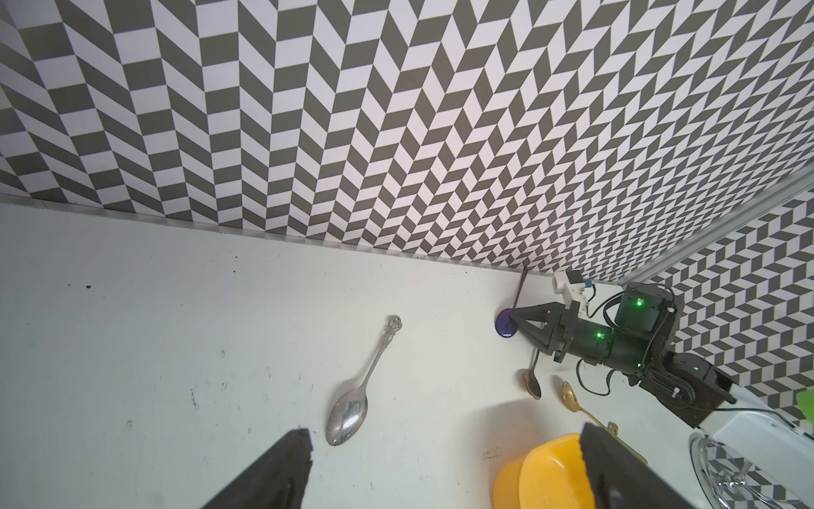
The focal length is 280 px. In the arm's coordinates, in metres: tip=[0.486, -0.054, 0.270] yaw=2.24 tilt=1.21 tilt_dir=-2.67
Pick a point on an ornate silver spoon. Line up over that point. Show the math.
Ornate silver spoon: at (366, 388)
Going straight down, the gripper lands at: (307, 493)
Error right in the picture ≈ 0.042 m
Error up in the picture ≈ 0.095 m
Picture right, in the arm's axes = (cos(yaw), sin(yaw)) = (cos(2.24), sin(2.24)) = (-0.620, 0.784)
Picture up, in the arm's axes = (-sin(yaw), cos(yaw)) = (-0.784, -0.620)
Move = error right · picture right + error up · picture up = 0.042 · (-0.620, 0.784) + 0.095 · (-0.784, -0.620) = (-0.101, -0.026) m
Goal = tip + move = (0.486, -0.054) + (-0.101, -0.026) = (0.385, -0.080) m
Length of the move = √((-0.101)² + (-0.026)²) = 0.104 m
Lined up before the move (within 0.02 m)? 0.104 ≥ 0.02, so no
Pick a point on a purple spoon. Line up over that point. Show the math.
Purple spoon: at (503, 325)
Going straight down, the gripper lands at: (307, 493)
Error right in the picture ≈ 0.270 m
Error up in the picture ≈ 0.233 m
Picture right, in the arm's axes = (cos(yaw), sin(yaw)) = (cos(2.24), sin(2.24)) = (-0.620, 0.784)
Picture up, in the arm's axes = (-sin(yaw), cos(yaw)) = (-0.784, -0.620)
Move = error right · picture right + error up · picture up = 0.270 · (-0.620, 0.784) + 0.233 · (-0.784, -0.620) = (-0.350, 0.067) m
Goal = tip + move = (0.486, -0.054) + (-0.350, 0.067) = (0.136, 0.013) m
Length of the move = √((-0.350)² + 0.067²) = 0.356 m
Lined up before the move (within 0.02 m)? 0.356 ≥ 0.02, so no
